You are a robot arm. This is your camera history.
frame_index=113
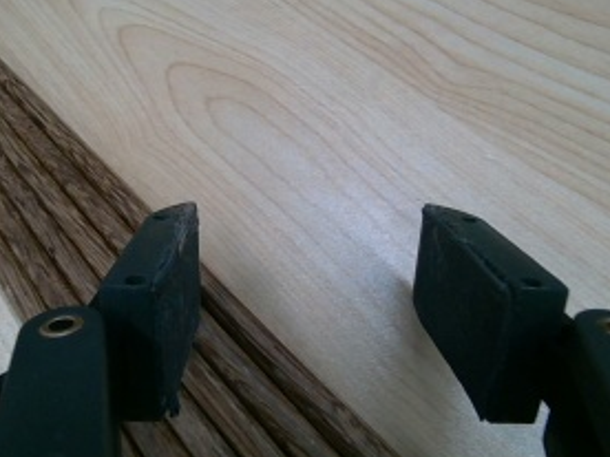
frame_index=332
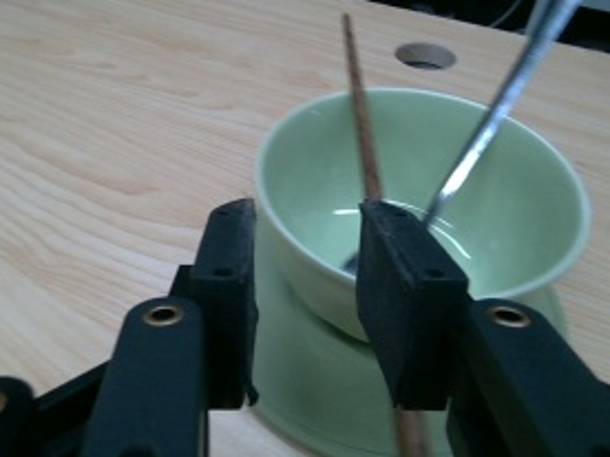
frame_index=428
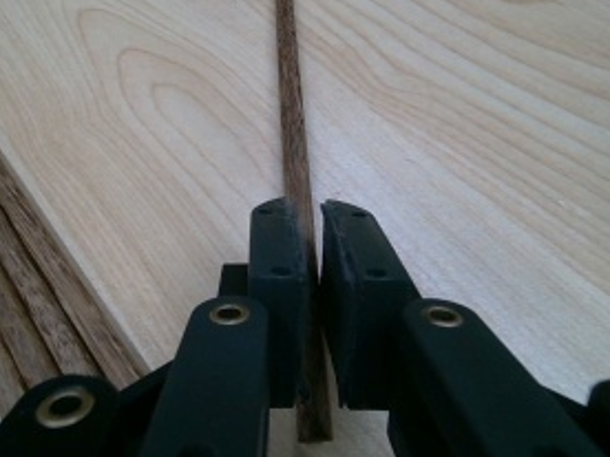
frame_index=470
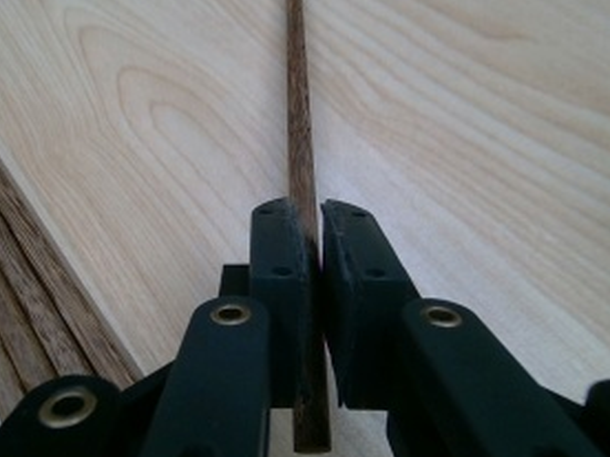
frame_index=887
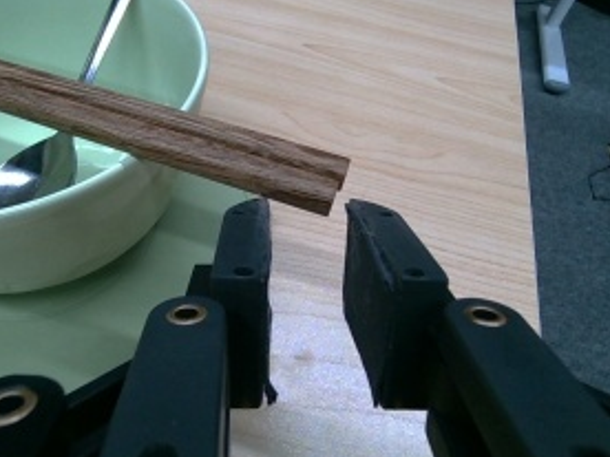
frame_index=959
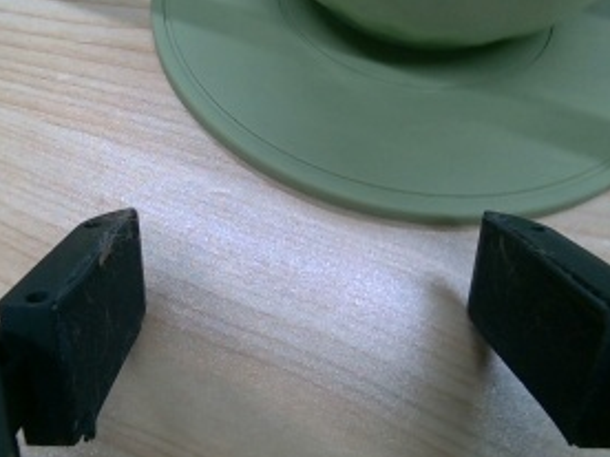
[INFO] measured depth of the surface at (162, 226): 111 mm
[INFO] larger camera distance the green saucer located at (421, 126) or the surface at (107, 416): the green saucer located at (421, 126)
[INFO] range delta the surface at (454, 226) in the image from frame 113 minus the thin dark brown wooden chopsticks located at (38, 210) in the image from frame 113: -40 mm
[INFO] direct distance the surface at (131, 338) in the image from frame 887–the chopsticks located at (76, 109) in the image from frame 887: 82 mm
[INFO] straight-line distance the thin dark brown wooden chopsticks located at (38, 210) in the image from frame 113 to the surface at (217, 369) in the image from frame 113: 68 mm
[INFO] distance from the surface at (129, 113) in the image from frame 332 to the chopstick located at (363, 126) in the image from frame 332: 186 mm
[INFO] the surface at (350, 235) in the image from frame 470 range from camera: 90 mm
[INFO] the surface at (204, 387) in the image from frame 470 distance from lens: 57 mm
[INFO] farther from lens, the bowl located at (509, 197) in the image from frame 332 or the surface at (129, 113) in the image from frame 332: the surface at (129, 113) in the image from frame 332
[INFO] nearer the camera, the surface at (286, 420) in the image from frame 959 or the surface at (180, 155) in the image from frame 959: the surface at (286, 420) in the image from frame 959
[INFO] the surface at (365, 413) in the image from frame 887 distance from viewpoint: 150 mm
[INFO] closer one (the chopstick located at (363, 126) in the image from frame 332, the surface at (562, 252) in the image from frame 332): the surface at (562, 252) in the image from frame 332
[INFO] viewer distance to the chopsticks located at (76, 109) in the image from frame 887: 92 mm
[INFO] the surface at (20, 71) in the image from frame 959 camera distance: 130 mm
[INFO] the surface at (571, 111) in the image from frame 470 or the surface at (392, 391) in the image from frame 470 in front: the surface at (392, 391) in the image from frame 470
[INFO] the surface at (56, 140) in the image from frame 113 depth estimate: 138 mm
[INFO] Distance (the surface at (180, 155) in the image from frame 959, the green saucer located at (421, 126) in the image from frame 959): 62 mm
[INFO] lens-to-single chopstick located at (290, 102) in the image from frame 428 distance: 146 mm
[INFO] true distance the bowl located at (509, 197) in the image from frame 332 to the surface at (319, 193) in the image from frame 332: 84 mm
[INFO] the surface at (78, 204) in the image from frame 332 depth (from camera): 264 mm
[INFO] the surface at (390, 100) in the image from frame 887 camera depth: 250 mm
